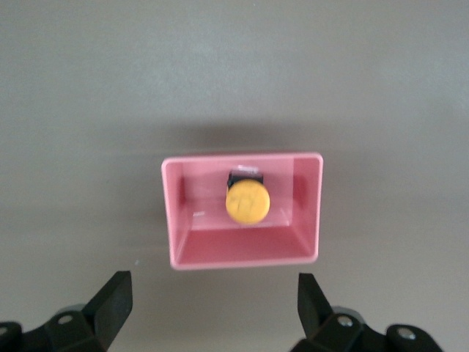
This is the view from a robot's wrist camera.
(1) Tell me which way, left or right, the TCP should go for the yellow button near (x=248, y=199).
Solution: Right, no doubt.
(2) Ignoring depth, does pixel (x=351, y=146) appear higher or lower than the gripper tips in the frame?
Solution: Pixel (x=351, y=146) is higher in the frame.
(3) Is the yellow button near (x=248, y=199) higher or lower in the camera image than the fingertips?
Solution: The yellow button near (x=248, y=199) is higher in the camera image.
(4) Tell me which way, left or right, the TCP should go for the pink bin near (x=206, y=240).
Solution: Left, no doubt.
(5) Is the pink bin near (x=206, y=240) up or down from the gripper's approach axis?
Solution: The gripper should go down.
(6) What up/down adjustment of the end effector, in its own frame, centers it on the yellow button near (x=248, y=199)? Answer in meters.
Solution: The gripper should go 0.030m up.
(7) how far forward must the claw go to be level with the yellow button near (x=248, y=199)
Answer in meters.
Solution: Approx. 0.087m.
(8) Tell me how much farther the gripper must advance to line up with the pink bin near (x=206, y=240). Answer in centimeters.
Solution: About 15.3cm.
